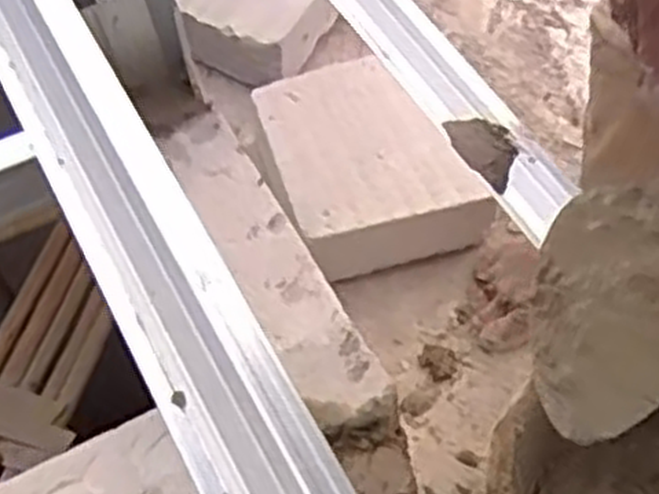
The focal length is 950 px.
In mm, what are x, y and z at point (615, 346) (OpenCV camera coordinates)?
(115, 40, 375)

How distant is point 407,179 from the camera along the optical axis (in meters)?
0.960

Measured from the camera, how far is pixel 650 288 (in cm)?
39.1

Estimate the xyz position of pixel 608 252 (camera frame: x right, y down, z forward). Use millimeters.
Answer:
(120, 2, 402)

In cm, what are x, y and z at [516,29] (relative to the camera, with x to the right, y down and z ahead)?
(23.5, -27.3, 118.2)

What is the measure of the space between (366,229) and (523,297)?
0.556 feet

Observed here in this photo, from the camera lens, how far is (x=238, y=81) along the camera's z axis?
109.8 cm

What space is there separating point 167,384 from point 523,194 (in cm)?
25.9

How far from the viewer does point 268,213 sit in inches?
30.12

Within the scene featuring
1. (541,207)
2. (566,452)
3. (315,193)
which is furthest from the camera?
(315,193)

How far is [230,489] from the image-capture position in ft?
1.037

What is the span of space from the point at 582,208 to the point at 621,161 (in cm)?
39.2

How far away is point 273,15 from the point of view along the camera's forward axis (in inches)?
44.31

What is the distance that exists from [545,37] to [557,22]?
26 millimetres

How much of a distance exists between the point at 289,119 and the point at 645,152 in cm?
40.6

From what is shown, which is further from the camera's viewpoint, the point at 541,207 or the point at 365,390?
the point at 365,390

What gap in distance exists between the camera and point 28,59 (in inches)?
17.10

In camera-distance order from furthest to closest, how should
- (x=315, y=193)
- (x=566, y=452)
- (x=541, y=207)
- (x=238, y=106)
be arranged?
(x=238, y=106) > (x=315, y=193) > (x=566, y=452) > (x=541, y=207)

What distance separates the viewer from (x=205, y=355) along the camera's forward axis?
33.7cm

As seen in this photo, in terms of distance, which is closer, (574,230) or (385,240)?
(574,230)

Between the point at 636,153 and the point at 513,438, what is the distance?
266 millimetres

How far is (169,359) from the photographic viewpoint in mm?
343
